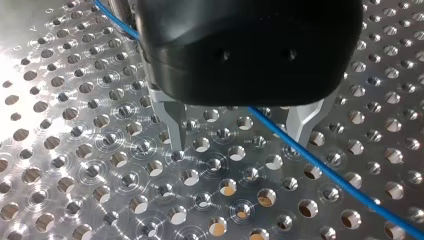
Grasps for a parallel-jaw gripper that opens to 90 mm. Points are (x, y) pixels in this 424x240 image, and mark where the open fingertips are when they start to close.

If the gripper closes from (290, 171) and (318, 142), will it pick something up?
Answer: Yes

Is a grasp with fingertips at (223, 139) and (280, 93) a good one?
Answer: Yes

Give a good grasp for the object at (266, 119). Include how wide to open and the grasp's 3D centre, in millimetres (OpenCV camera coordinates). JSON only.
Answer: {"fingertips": [[287, 174], [322, 140]], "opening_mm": 29, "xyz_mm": [48, 14, 161]}

